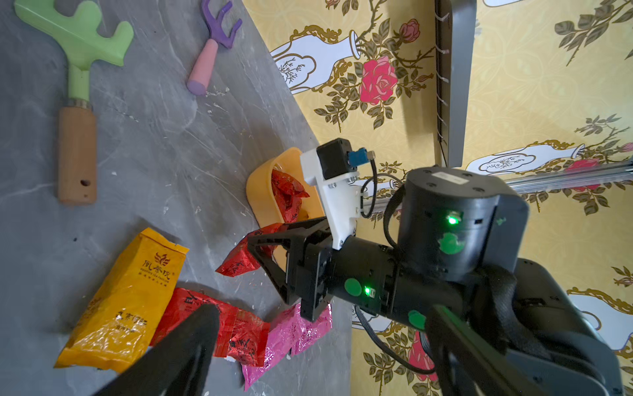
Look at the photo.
### With fake shallow focus locked on the nearest part of the scene, which of the pink sachet at x=293, y=333 or the red sachet at x=240, y=261 would look softer?
The pink sachet.

### If the photo were a map with north at the top, would the pink sachet at x=293, y=333 be north of the red sachet at x=240, y=261?
No.

### Suppose someone insists the pink sachet at x=293, y=333 is not closer to the camera than the red sachet at x=240, y=261. Are they right or wrong?
Right.

### If the gripper ignored the item closer to the image's bottom edge, which of the red sachet at x=240, y=261 or the pink sachet at x=293, y=333 would it pick?
The red sachet.

